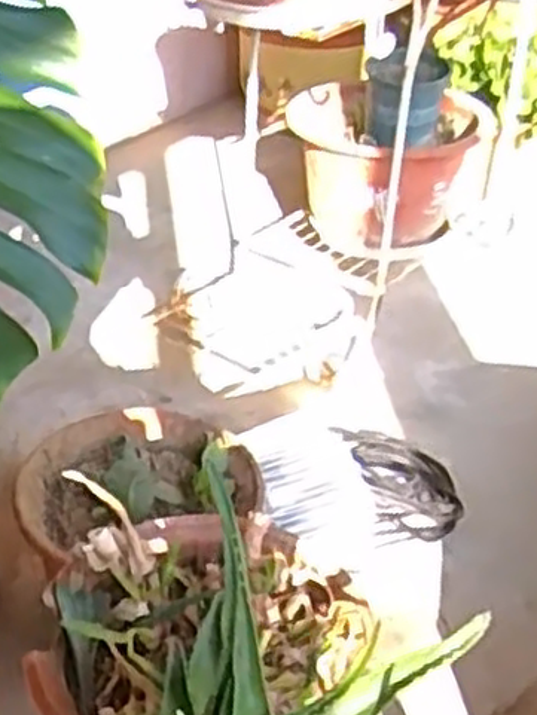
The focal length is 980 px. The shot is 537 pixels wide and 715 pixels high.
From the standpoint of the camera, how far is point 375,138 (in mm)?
1369

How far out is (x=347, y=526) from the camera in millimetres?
1077

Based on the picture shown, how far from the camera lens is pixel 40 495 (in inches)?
37.46

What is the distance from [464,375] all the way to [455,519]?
31.7cm

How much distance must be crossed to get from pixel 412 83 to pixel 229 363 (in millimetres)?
441

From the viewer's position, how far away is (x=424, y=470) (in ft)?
3.992

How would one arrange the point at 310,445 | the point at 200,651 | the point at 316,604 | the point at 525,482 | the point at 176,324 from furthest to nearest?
1. the point at 176,324
2. the point at 525,482
3. the point at 310,445
4. the point at 316,604
5. the point at 200,651

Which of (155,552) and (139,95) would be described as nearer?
(155,552)

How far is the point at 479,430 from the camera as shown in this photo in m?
1.338

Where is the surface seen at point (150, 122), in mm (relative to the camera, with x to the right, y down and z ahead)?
(-248, -496, 2054)

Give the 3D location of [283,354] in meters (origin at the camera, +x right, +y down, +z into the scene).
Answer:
(0.019, -0.005, 1.410)

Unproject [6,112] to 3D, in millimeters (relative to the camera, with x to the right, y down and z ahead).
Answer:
(-162, -152, 591)

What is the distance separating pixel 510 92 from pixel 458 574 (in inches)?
28.96

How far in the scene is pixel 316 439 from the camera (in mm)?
1160

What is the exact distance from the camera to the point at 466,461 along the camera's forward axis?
128.4 centimetres

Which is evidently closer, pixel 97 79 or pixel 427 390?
pixel 427 390

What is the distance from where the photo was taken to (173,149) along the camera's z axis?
1.970m

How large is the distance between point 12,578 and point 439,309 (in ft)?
2.476

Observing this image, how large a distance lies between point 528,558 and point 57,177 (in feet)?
2.574

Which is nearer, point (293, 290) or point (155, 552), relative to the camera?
point (155, 552)

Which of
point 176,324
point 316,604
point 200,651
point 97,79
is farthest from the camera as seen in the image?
point 97,79

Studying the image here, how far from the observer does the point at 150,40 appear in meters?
1.952

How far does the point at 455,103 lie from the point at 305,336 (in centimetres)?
40.1
